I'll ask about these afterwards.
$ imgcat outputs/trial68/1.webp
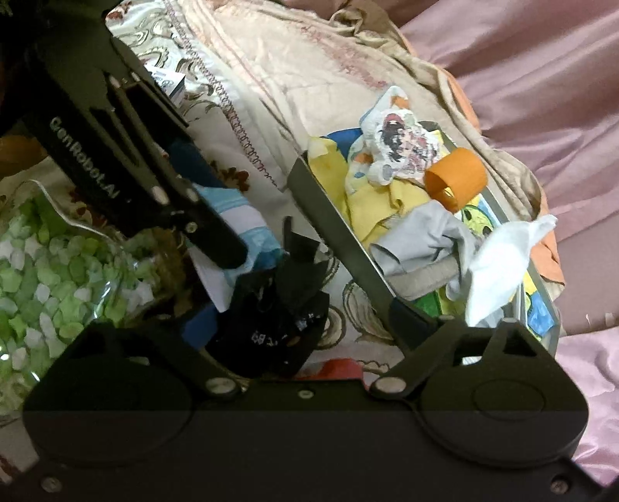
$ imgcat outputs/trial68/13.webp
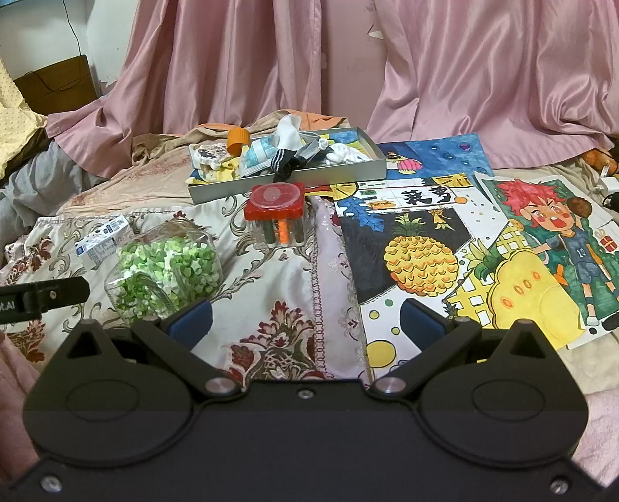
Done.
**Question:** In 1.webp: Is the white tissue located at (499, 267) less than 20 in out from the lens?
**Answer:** Yes

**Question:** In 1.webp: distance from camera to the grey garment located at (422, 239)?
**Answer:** Maybe 9 in.

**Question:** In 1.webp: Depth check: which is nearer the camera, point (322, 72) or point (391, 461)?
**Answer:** Point (391, 461), it seems.

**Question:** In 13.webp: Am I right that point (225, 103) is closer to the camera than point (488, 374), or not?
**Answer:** No

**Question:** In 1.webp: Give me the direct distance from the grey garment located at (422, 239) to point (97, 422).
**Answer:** About 9 in, straight-line.

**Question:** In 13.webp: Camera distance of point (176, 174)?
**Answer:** I'd say 26 in.

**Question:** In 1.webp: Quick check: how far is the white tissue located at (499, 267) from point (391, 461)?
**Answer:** Just about 10 in.

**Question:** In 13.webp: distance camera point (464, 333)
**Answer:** About 3 in from the camera.

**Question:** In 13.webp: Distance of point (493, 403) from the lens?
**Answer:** Around 2 in.

